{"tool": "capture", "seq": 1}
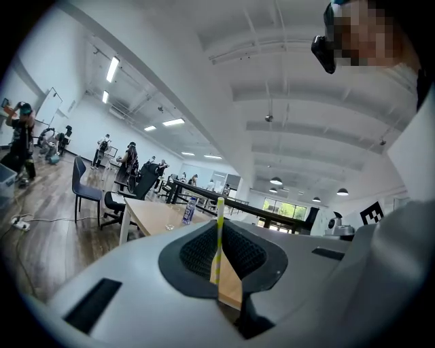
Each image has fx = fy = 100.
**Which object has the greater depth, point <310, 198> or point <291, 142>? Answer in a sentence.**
Given point <310, 198> and point <291, 142>, the farther one from the lens is point <310, 198>.

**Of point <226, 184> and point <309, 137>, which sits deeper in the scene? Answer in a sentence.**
Looking at point <226, 184> and point <309, 137>, the one further back is point <226, 184>.

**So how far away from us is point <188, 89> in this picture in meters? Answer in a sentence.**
From where the picture was taken, point <188, 89> is about 1.44 m away.

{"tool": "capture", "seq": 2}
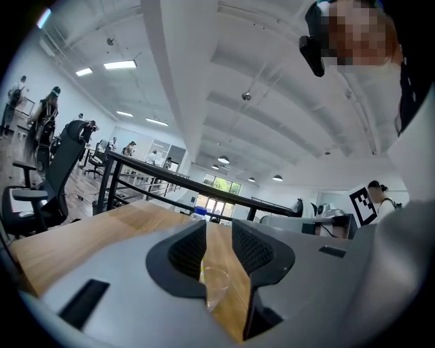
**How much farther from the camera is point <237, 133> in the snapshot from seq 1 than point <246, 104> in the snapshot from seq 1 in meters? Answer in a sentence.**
From the viewpoint, point <237, 133> in the snapshot from seq 1 is farther than point <246, 104> in the snapshot from seq 1 by approximately 0.57 m.

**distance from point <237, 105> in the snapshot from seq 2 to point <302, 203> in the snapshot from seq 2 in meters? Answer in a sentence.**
A string stretched from point <237, 105> in the snapshot from seq 2 to point <302, 203> in the snapshot from seq 2 would measure 3.61 m.

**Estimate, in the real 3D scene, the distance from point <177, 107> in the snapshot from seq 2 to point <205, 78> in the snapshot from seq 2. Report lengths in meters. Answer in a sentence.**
The Euclidean distance from point <177, 107> in the snapshot from seq 2 to point <205, 78> in the snapshot from seq 2 measures 1.45 m.

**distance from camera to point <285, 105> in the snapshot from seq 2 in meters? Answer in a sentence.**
The estimated depth of point <285, 105> in the snapshot from seq 2 from the camera is 2.45 m.

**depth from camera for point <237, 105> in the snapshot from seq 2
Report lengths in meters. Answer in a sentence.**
The scene depth at point <237, 105> in the snapshot from seq 2 is 3.22 m.

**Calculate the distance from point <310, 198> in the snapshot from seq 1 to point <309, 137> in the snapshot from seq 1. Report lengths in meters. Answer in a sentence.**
The distance of point <310, 198> in the snapshot from seq 1 from point <309, 137> in the snapshot from seq 1 is about 4.39 m.

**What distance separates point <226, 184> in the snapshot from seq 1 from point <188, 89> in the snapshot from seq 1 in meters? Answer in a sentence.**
A string stretched from point <226, 184> in the snapshot from seq 1 to point <188, 89> in the snapshot from seq 1 would measure 5.00 m.

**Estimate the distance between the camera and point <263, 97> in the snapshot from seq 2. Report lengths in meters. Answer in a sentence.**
The camera is separated from point <263, 97> in the snapshot from seq 2 by 2.47 m.

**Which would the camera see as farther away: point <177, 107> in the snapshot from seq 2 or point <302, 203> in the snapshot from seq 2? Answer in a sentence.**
Out of point <177, 107> in the snapshot from seq 2 and point <302, 203> in the snapshot from seq 2, the one further from the camera is point <177, 107> in the snapshot from seq 2.

